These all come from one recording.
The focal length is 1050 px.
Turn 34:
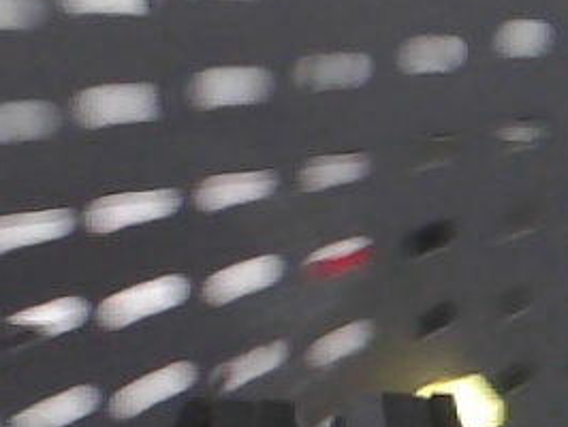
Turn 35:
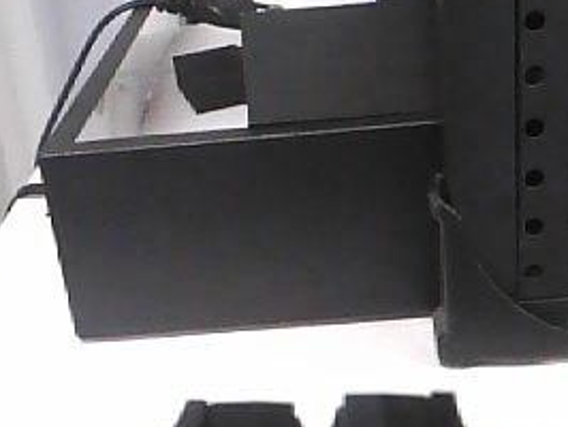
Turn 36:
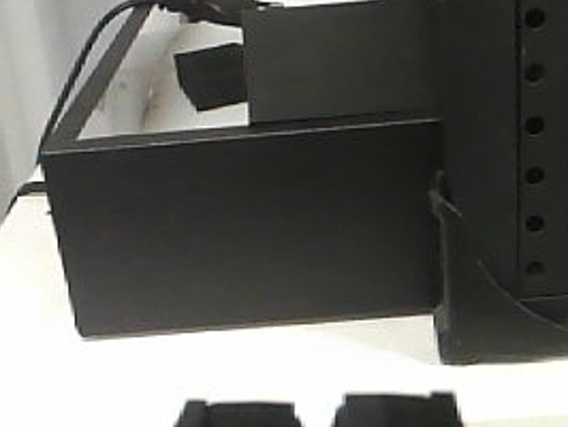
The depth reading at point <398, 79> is thirty-five centimetres.
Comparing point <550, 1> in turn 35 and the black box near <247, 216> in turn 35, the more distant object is the black box near <247, 216> in turn 35.
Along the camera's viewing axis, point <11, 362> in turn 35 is thirty-eight centimetres out.
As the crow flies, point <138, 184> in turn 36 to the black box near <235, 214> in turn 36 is three centimetres.
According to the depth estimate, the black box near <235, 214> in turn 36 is thirty-six centimetres from the camera.
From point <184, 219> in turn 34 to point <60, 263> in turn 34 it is two centimetres.
